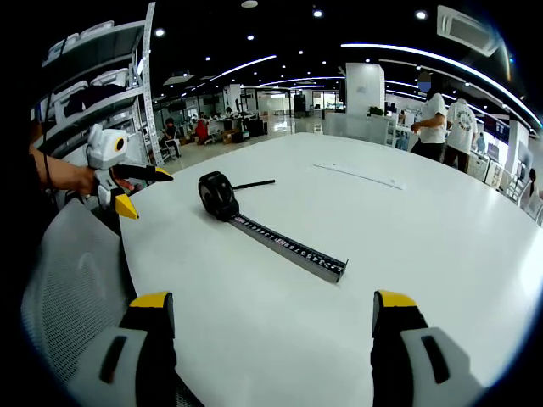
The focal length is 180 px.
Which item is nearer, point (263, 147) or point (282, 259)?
point (282, 259)

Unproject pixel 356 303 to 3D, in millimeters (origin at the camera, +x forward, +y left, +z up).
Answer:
(179, -98, -113)

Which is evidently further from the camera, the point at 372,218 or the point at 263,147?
the point at 263,147

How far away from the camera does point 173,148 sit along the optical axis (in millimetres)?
3681

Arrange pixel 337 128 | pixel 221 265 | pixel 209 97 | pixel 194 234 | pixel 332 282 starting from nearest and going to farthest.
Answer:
pixel 332 282 → pixel 221 265 → pixel 194 234 → pixel 337 128 → pixel 209 97

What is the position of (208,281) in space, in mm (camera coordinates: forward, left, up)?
(224, 93, -99)

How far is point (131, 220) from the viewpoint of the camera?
0.37 m

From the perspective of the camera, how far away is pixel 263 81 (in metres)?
5.18

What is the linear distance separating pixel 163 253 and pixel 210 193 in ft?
0.47

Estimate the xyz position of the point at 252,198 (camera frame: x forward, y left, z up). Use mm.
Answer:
(408, 52, 25)

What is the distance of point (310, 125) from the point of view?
503.0 centimetres

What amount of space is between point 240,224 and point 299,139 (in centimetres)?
78.7

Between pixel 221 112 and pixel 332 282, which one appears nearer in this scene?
pixel 332 282

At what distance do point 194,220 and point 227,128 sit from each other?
5209 millimetres

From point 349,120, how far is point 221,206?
1076mm

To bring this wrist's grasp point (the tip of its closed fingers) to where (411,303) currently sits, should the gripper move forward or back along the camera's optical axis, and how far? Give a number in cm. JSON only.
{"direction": "back", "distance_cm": 5.3}

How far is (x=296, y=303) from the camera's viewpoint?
0.19 metres

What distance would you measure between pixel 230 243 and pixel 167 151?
4448 millimetres

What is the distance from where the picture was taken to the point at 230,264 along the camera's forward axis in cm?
25.0

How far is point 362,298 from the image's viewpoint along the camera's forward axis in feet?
0.61

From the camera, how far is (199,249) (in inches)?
10.89

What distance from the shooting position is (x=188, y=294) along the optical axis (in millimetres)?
203

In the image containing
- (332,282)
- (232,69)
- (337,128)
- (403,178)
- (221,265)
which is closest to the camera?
(332,282)

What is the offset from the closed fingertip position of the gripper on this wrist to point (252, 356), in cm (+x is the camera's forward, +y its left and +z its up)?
(1.2, 2.7, -8.8)

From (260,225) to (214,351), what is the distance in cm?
21.2

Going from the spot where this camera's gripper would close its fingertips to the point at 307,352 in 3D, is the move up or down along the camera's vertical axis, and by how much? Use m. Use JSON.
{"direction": "down", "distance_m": 0.083}

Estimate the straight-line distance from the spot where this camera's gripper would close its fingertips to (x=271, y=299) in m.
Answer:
0.09
